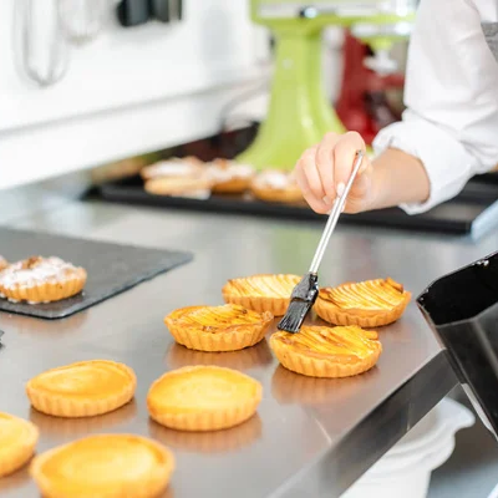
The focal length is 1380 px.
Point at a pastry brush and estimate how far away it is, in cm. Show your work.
Pixel: (311, 277)
Endpoints: (288, 331), (361, 151)
Span in pixels = sqrt((361 - 288)**2 + (331 - 151)**2) = 194 px
True span ~ 18.3 cm
Depth = focal length * true span / span in pixels = 1380 * 18.3 / 194 = 130.2 cm
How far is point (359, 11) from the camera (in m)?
1.964
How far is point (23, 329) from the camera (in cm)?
133.7
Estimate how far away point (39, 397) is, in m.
1.130
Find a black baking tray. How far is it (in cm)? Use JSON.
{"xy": [442, 217], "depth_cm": 173.3}
